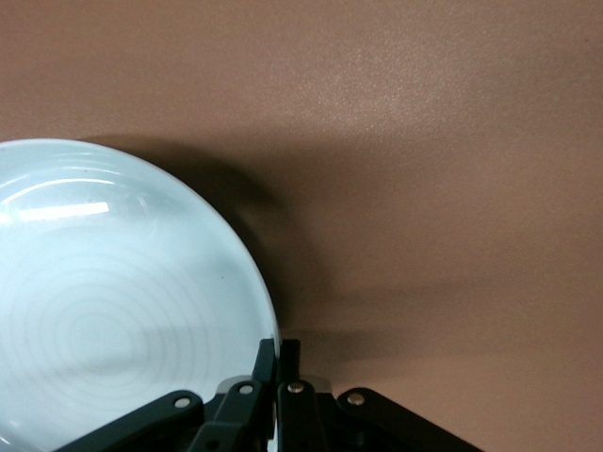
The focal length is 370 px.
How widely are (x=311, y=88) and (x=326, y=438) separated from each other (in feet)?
0.385

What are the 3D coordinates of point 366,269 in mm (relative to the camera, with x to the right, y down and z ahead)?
(27, 18, 157)

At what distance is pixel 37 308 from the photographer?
0.167 m

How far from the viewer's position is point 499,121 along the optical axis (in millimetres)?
140

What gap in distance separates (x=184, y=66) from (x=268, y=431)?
13.7cm

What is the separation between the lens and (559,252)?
0.151m

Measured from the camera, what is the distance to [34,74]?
0.143 metres

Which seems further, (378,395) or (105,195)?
(105,195)

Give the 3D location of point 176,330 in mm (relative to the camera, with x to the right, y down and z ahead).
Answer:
(-58, 47, 165)

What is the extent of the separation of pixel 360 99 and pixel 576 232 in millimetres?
104

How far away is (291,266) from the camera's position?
0.519ft

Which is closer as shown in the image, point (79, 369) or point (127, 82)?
point (127, 82)

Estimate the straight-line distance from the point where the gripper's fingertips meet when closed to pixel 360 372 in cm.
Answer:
3.8

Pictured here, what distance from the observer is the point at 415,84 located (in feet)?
0.454

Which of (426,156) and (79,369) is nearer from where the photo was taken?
(426,156)

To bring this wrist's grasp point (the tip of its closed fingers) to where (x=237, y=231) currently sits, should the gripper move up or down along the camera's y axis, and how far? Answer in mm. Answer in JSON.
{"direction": "up", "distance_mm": 58}

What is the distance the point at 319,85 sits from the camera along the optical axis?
140mm

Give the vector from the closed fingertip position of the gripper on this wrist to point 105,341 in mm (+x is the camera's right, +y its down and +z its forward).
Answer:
(-82, -6, 6)

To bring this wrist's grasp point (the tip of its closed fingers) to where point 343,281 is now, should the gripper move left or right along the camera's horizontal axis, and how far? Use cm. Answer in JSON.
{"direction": "right", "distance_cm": 2.8}

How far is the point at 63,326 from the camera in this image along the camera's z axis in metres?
0.169

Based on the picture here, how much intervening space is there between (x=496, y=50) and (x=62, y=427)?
0.258 metres

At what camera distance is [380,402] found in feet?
0.353

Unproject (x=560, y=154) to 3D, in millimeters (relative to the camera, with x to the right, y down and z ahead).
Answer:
(101, -29, 142)

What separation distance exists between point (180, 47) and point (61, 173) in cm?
7.0

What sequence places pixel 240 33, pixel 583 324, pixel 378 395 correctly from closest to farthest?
pixel 378 395
pixel 240 33
pixel 583 324

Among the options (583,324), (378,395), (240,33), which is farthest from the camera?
(583,324)

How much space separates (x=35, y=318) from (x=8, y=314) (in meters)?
0.013
